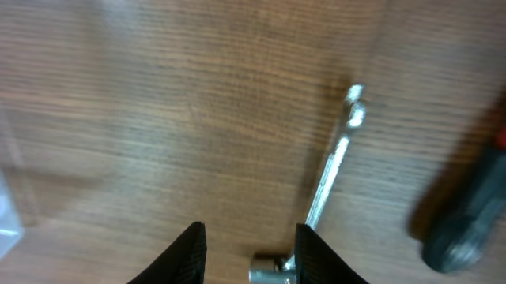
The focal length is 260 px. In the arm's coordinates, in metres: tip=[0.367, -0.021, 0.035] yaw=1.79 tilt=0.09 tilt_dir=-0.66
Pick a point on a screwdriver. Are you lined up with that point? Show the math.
Screwdriver: at (461, 229)
Where the gripper would land: (257, 164)
Error right in the picture ≈ 0.100 m
Error up in the picture ≈ -0.020 m
Picture right, in the arm's axes = (cos(yaw), sin(yaw)) = (cos(1.79), sin(1.79)) = (-0.217, 0.976)
Picture up, in the arm's axes = (-sin(yaw), cos(yaw)) = (-0.976, -0.217)
Move = error right × picture right + error up × picture up = 0.100 × (-0.217, 0.976) + (-0.020) × (-0.976, -0.217) = (-0.002, 0.102) m
New position = tip + move = (0.367, -0.021) + (-0.002, 0.102) = (0.365, 0.081) m
Length of the move = √((-0.002)² + 0.102²) = 0.102 m
Lined up (within 0.02 m)? 0.102 ≥ 0.02, so no
